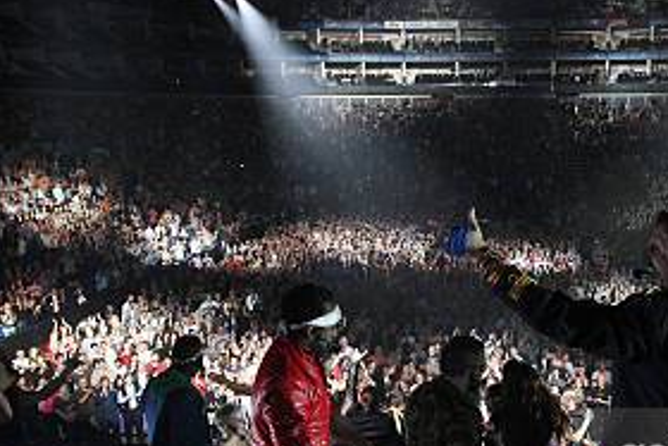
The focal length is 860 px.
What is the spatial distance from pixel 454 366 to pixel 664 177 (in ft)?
70.4

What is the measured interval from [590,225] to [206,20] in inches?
669

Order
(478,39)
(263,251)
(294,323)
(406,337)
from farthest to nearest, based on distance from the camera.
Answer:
(478,39) > (263,251) > (406,337) > (294,323)

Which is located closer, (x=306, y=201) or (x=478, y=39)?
(x=306, y=201)

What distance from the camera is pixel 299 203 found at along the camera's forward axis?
24.9m

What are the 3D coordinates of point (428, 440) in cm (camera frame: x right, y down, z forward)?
(42, 98, 382)

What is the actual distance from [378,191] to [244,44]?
968cm

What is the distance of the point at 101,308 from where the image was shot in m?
17.2

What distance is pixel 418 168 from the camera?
2663 cm

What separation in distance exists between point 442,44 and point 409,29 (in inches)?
48.6

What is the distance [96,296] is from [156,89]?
13.5m

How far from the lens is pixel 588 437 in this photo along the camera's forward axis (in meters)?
5.62

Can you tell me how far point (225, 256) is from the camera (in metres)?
20.9

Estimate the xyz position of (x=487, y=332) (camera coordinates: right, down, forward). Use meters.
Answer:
(2.33, 1.66, 12.84)

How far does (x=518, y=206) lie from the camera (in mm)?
23563

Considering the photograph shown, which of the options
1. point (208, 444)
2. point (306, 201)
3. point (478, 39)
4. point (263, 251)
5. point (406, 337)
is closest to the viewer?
point (208, 444)

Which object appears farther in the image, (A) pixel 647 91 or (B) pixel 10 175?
(A) pixel 647 91

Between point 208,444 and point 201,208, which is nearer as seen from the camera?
point 208,444

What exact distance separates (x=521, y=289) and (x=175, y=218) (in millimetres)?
19868

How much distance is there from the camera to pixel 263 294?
16.3m

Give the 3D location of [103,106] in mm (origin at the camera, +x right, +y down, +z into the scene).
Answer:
(-7148, -3600, 29329)

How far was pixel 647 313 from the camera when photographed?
7.75 ft

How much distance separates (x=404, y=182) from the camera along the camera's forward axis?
84.9 feet
